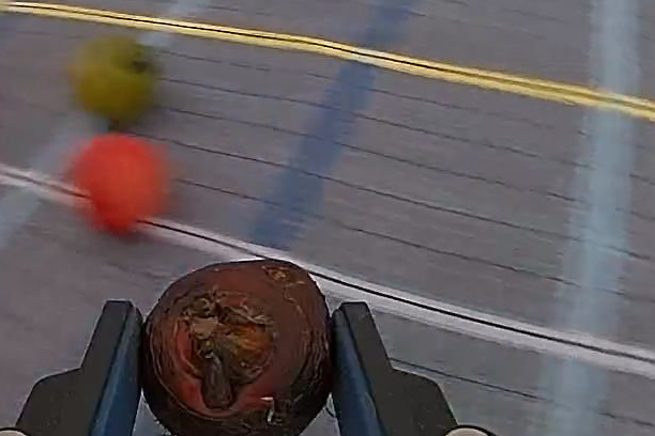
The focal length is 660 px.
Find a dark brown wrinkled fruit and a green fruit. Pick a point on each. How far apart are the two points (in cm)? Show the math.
Dark brown wrinkled fruit: at (235, 373), depth ≈ 10.2 cm
Green fruit: at (117, 75), depth ≈ 25.5 cm
Gap in the image plane ≈ 8.1 cm
Depth gap = 25.5 - 10.2 = 15.3 cm
Distance = √(gap in the image plane² + depth gap²) = √(8.1² + 15.3²) = 17.3 cm
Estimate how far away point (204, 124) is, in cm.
26.3
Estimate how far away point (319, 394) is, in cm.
10.6
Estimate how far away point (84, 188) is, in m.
0.221
